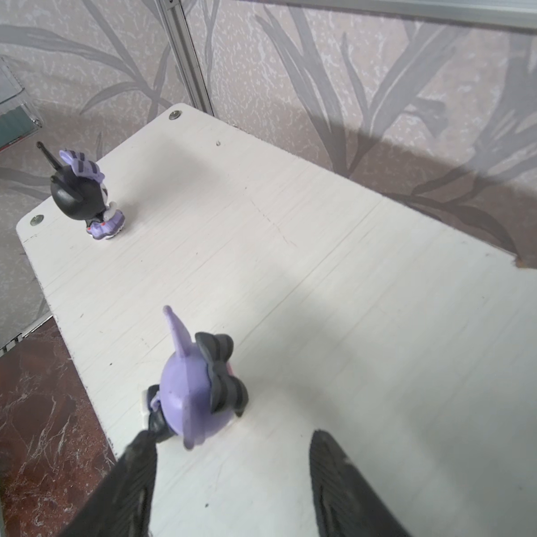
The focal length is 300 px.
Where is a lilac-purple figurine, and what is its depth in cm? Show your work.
Location: (196, 398)
Endpoints: (162, 374), (247, 392)
Span in pixels = sqrt((247 - 162)^2 + (392 - 374)^2) = 87 px
Actual span: about 3.5 cm
Depth = focal length * actual span / span in pixels = 300 * 3.5 / 87 = 12.1 cm
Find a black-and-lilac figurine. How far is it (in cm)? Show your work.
Location: (80, 194)
Endpoints: (53, 200), (104, 175)
Span in pixels = sqrt((104 - 53)^2 + (200 - 175)^2) = 57 px
Actual span: about 3.5 cm
Depth = focal length * actual span / span in pixels = 300 * 3.5 / 57 = 18.4 cm
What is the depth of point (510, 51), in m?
0.251
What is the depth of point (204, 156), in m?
0.254
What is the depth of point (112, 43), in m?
0.563
